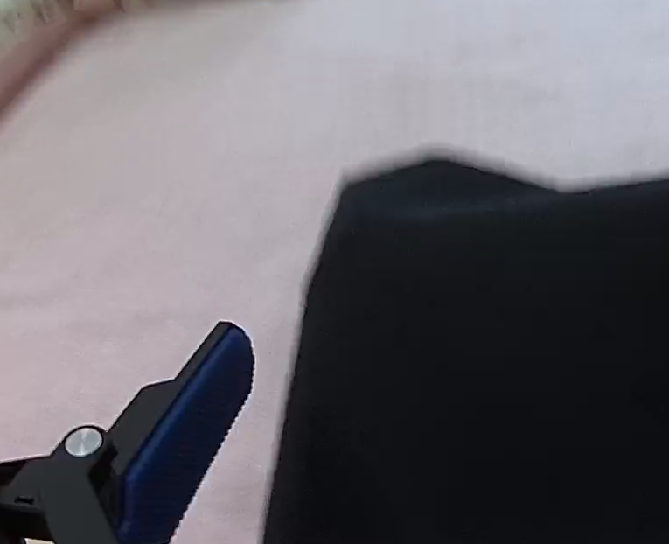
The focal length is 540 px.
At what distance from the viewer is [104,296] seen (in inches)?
11.26

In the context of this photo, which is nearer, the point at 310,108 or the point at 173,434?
the point at 173,434

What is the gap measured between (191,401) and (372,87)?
0.281 metres

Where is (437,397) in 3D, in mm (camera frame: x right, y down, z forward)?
(30, 39, 162)

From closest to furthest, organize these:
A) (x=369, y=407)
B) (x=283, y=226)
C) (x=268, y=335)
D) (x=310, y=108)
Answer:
(x=369, y=407) → (x=268, y=335) → (x=283, y=226) → (x=310, y=108)

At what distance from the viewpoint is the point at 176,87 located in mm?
422

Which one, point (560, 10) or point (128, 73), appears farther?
point (128, 73)

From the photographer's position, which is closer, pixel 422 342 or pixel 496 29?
pixel 422 342

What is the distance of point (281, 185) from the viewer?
29.8 centimetres

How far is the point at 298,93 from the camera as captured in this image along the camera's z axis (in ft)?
1.183

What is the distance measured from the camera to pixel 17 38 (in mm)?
516

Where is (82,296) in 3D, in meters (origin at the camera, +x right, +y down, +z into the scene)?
(-0.149, 0.019, 0.292)

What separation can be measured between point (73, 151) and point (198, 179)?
0.540 feet

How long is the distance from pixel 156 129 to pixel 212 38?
13.8 centimetres

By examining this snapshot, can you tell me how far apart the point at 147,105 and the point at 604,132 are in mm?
350

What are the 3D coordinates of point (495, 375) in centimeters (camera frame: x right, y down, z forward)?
(4.7, 3.3, 15.8)

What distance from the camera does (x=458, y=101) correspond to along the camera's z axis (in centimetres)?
30.5

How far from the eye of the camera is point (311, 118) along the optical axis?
33.5 cm

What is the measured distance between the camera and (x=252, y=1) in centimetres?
50.3

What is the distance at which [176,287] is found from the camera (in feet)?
0.894

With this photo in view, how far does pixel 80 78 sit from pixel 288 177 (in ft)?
1.183

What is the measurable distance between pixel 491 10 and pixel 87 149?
0.344 m

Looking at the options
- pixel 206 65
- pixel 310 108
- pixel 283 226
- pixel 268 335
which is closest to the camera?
pixel 268 335
